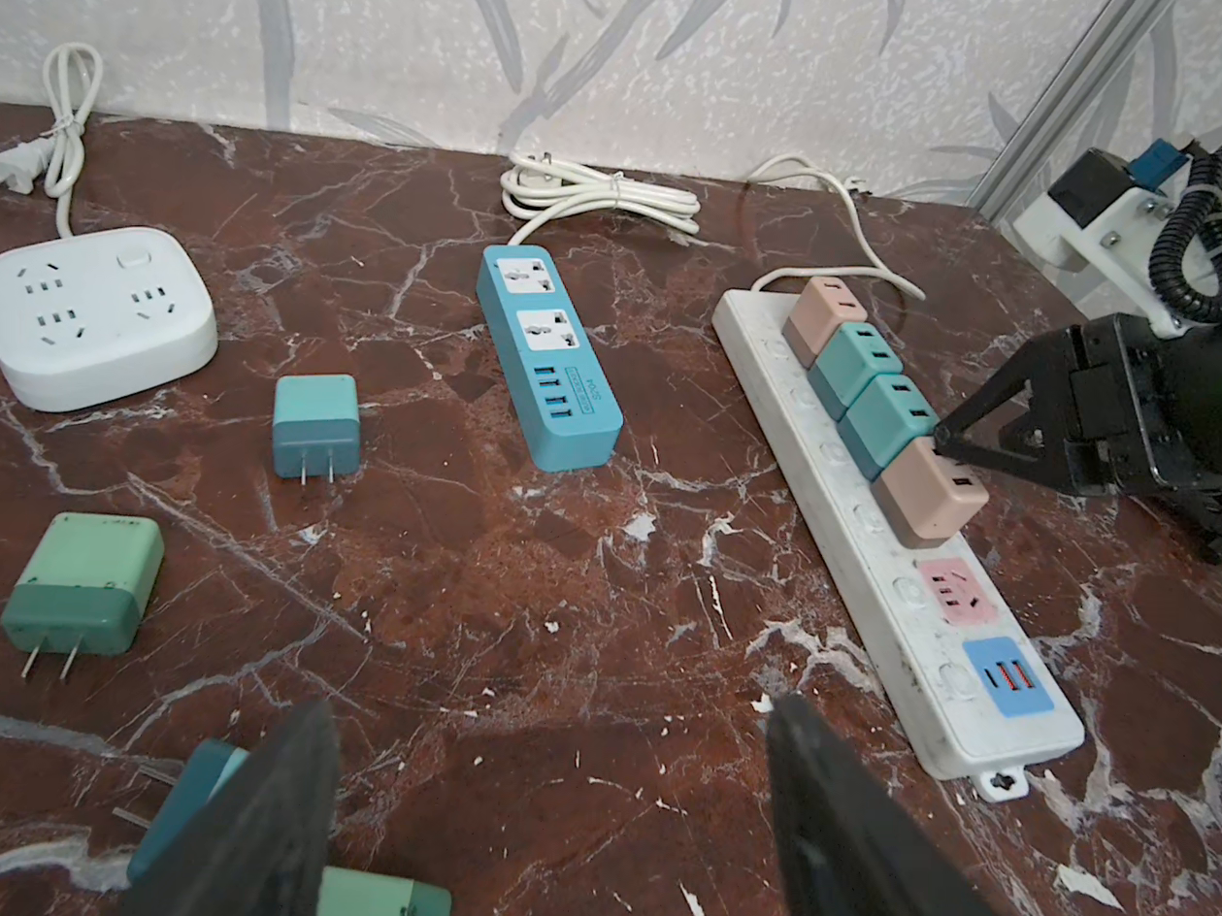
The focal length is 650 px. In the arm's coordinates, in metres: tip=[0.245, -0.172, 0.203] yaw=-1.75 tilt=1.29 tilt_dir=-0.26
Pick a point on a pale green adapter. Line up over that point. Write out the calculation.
Pale green adapter: pixel (383, 908)
Spot straight below the gripper: below the image
Error right in the image ~ -0.011 m
Error up in the image ~ 0.008 m
Image right, in the arm's axes = (cos(yaw), sin(yaw)) = (cos(-1.75), sin(-1.75)) = (-0.178, -0.984)
Image up, in the arm's axes = (-sin(yaw), cos(yaw)) = (0.984, -0.178)
Move = error right * image right + error up * image up = -0.011 * (-0.178, -0.984) + 0.008 * (0.984, -0.178) = (0.010, 0.009) m
Target = tip + move = (0.245, -0.172) + (0.010, 0.009) = (0.255, -0.163) m
Length of the move = sqrt(0.010**2 + 0.009**2) = 0.013 m
Already lined up (within 0.02 m)? 0.013 < 0.02, so yes
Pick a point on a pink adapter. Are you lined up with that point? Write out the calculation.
Pink adapter: pixel (930, 496)
Spot straight below the gripper: below the image
Error right in the image ~ 0.243 m
Error up in the image ~ 0.171 m
Image right, in the arm's axes = (cos(yaw), sin(yaw)) = (cos(-1.75), sin(-1.75)) = (-0.178, -0.984)
Image up, in the arm's axes = (-sin(yaw), cos(yaw)) = (0.984, -0.178)
Move = error right * image right + error up * image up = 0.243 * (-0.178, -0.984) + 0.171 * (0.984, -0.178) = (0.125, -0.270) m
Target = tip + move = (0.245, -0.172) + (0.125, -0.270) = (0.370, -0.442) m
Length of the move = sqrt(0.125**2 + (-0.270)**2) = 0.298 m
Lined up (within 0.02 m)? 0.298 >= 0.02, so no
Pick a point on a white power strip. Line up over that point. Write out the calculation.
White power strip: pixel (971, 743)
Spot straight below the gripper: below the image
Error right in the image ~ 0.239 m
Error up in the image ~ 0.069 m
Image right, in the arm's axes = (cos(yaw), sin(yaw)) = (cos(-1.75), sin(-1.75)) = (-0.178, -0.984)
Image up, in the arm's axes = (-sin(yaw), cos(yaw)) = (0.984, -0.178)
Move = error right * image right + error up * image up = 0.239 * (-0.178, -0.984) + 0.069 * (0.984, -0.178) = (0.025, -0.247) m
Target = tip + move = (0.245, -0.172) + (0.025, -0.247) = (0.270, -0.419) m
Length of the move = sqrt(0.025**2 + (-0.247)**2) = 0.248 m
Already lined up (within 0.02 m)? 0.248 >= 0.02, so no
